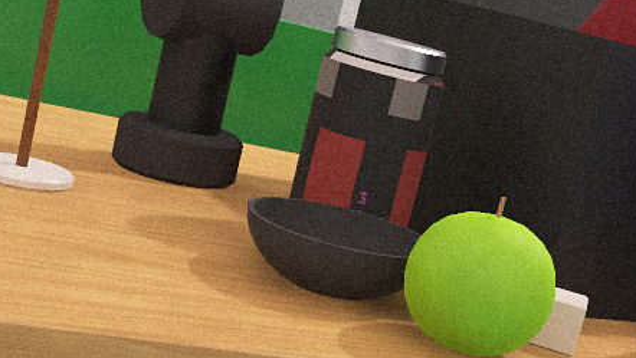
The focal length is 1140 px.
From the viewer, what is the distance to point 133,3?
1122 millimetres

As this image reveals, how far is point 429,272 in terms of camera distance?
0.545 meters

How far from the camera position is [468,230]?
546 millimetres

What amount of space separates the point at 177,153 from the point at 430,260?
298 mm

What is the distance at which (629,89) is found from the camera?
67.3 centimetres

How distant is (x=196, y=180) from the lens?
0.805 m

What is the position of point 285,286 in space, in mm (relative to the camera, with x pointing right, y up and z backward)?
(-17, -58, -613)

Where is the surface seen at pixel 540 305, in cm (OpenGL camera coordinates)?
(10.7, -6.1, -54.3)

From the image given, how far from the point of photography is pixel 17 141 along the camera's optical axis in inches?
32.30

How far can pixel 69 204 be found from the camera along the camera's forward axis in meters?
0.678

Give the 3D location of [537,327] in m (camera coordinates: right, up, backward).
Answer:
(0.107, -0.072, -0.550)

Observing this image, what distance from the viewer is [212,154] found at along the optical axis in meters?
0.806

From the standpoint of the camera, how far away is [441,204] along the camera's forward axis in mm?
786
